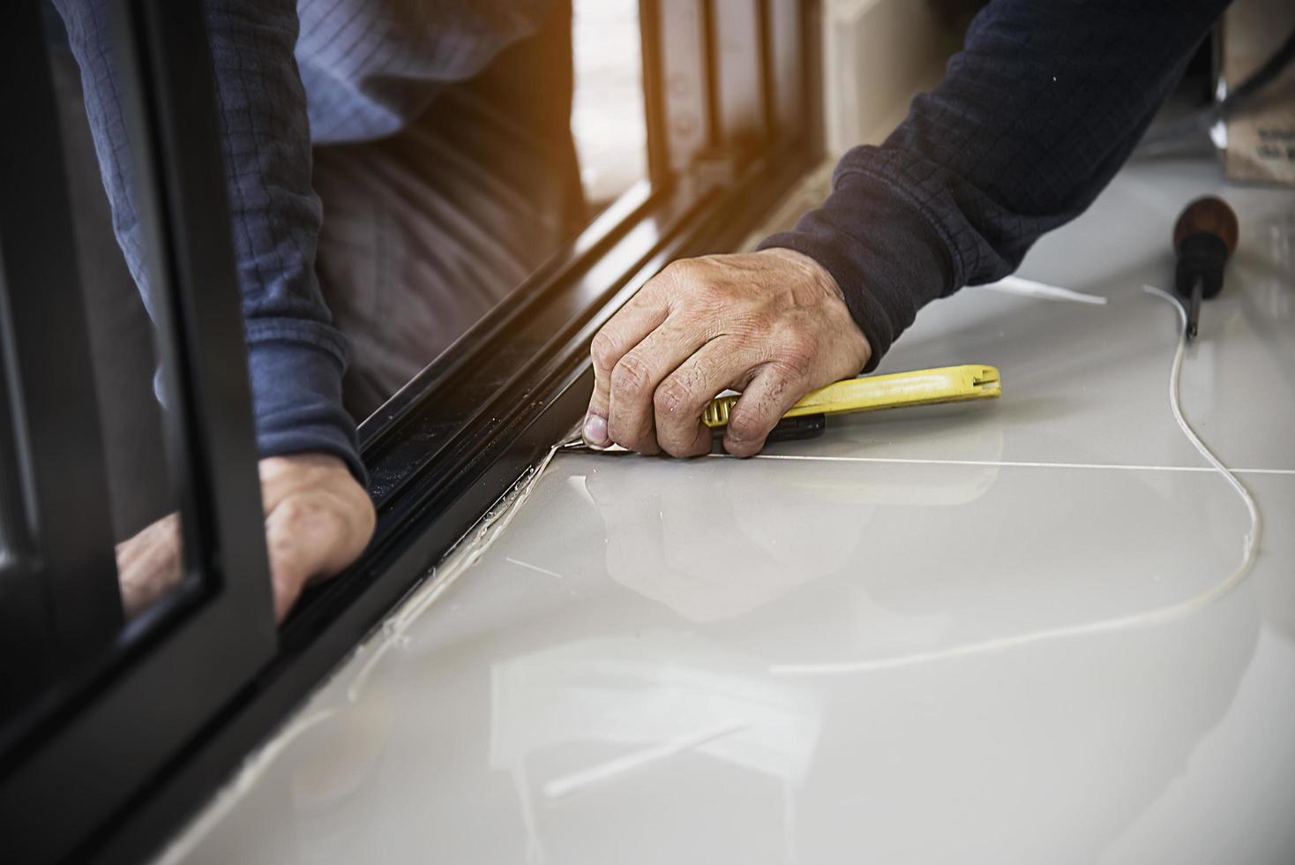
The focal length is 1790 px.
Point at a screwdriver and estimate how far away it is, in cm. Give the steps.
Location: (1202, 252)
Edge pixels: (1187, 338), (1212, 196)
Size in pixels = sqrt((1212 - 1187)^2 + (338 - 196)^2) = 144 px
True size: about 7.2 cm
Depth = focal length * true size / size in pixels = 1790 * 7.2 / 144 = 89.5 cm
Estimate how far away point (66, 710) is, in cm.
50.5
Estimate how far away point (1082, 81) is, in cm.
80.6
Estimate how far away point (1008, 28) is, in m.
0.808
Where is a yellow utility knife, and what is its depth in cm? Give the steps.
Location: (857, 399)
Edge pixels: (561, 446), (1000, 379)
Size in pixels = sqrt((1000 - 561)^2 + (446 - 379)^2) = 444 px
True size: about 17.9 cm
Depth = focal length * true size / size in pixels = 1790 * 17.9 / 444 = 72.2 cm
